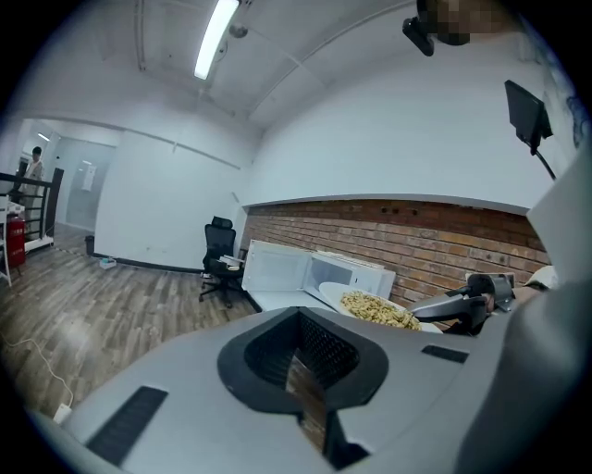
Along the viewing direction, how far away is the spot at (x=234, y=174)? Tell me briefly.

2.42 metres from the camera.

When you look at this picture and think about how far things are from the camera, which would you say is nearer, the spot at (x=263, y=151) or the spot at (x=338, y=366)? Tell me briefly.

Closer: the spot at (x=338, y=366)

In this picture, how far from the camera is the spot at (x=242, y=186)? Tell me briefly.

Close to 2.55 metres.

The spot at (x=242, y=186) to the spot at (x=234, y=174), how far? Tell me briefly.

Around 0.28 metres.

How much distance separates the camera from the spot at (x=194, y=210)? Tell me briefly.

It's 2.07 metres away.

